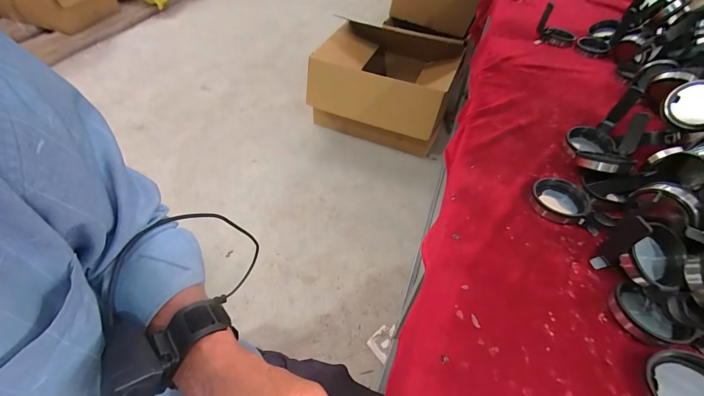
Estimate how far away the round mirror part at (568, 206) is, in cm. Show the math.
Endpoints: (534, 183), (598, 232)
Real span ≈ 11.5 cm
Span in the image = √((598 - 534)² + (232 - 183)²) = 81 px
Focal length ≈ 310 px
Depth = focal length · real span / span in the image = 310 · 11.5 / 81 = 44.0 cm
